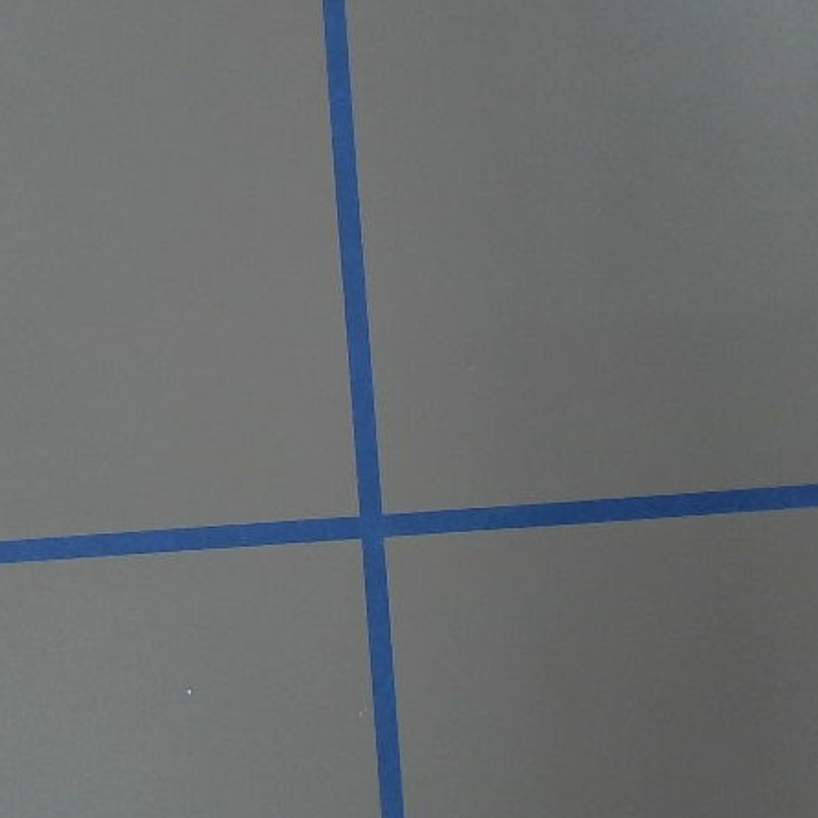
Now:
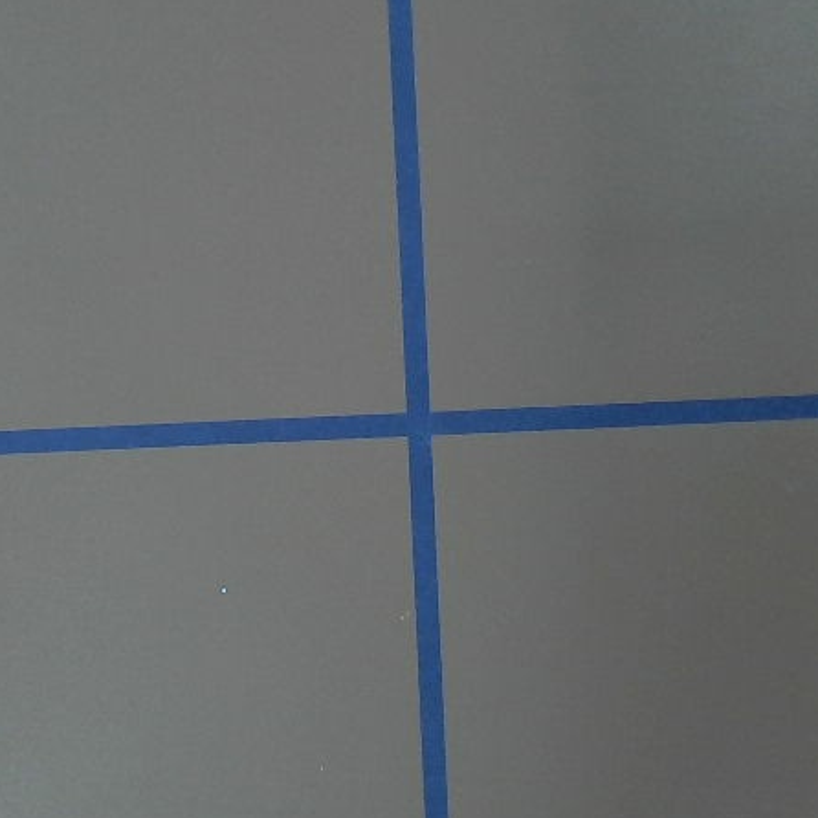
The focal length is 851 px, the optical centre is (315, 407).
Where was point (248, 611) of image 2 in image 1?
[213, 711]
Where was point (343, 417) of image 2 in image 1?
[300, 521]
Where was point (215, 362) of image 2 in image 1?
[176, 472]
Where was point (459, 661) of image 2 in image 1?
[417, 753]
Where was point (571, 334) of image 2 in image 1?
[513, 437]
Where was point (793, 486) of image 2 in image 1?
[730, 577]
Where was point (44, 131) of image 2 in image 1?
[9, 257]
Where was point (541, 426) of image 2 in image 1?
[488, 526]
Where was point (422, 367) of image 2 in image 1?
[373, 472]
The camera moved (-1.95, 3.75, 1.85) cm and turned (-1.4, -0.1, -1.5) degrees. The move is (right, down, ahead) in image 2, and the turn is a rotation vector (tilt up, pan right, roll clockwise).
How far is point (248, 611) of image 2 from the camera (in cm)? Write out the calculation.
Same point in image 1: (213, 711)
Lens distortion: small
With the camera's turn undone = (213, 711) rotated by (1.4, 0.1, 1.5) degrees = (208, 685)
Shift in y = 685 − 611 = 74 px
Pixels from centre = 685 − 407 = 278 px
Depth = (focal length × move down − pixels from centre × move ahead) ÷ shift = (851 × 3.75 − 278 × 1.85) ÷ 74 = (3191.25 − 514.3) ÷ 74 = 2676.95 ÷ 74 = 36.2 cm
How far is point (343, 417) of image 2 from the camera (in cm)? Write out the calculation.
Same point in image 1: (300, 521)
Lens distortion: small
With the camera's turn undone = (300, 521) rotated by (1.4, 0.1, 1.5) degrees = (299, 499)
Shift in y = 499 − 417 = 82 px
Pixels from centre = 499 − 407 = 92 px
Depth = (focal length × move down − pixels from centre × move ahead) ÷ shift = (851 × 3.75 − 92 × 1.85) ÷ 82 = (3191.25 − 170.2) ÷ 82 = 3021.05 ÷ 82 = 36.8 cm
